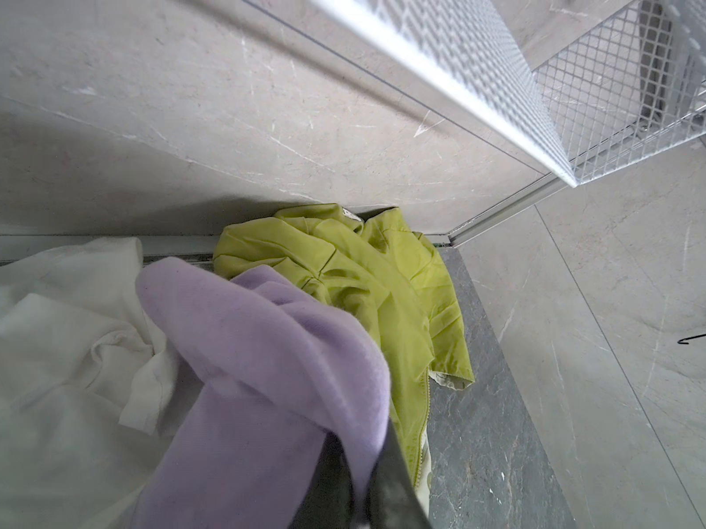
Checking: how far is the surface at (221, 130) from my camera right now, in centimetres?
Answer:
22 centimetres
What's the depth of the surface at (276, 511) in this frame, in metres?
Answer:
0.09 metres
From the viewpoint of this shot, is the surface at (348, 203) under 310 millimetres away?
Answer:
no
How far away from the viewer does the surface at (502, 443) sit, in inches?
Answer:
21 inches
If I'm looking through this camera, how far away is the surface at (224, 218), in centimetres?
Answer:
32 centimetres
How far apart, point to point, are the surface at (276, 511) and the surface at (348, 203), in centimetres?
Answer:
34 centimetres
